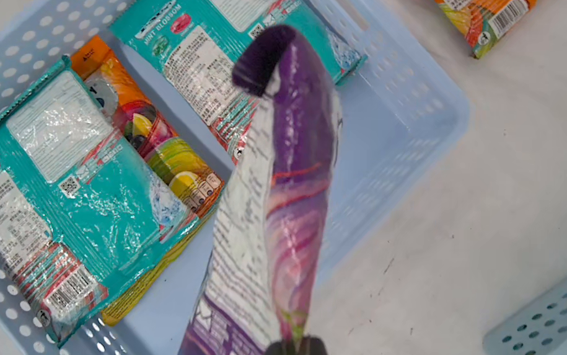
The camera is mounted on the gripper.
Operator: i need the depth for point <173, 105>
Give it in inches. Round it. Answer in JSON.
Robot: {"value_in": 14}
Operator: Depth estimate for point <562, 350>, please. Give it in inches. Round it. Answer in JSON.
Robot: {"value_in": 11}
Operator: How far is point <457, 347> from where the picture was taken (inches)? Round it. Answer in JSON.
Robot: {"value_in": 14}
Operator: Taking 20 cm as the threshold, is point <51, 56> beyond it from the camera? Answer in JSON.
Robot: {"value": true}
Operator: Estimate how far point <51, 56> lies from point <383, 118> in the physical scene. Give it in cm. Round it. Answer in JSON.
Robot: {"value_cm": 27}
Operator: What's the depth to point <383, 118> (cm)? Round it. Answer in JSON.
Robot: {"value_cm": 35}
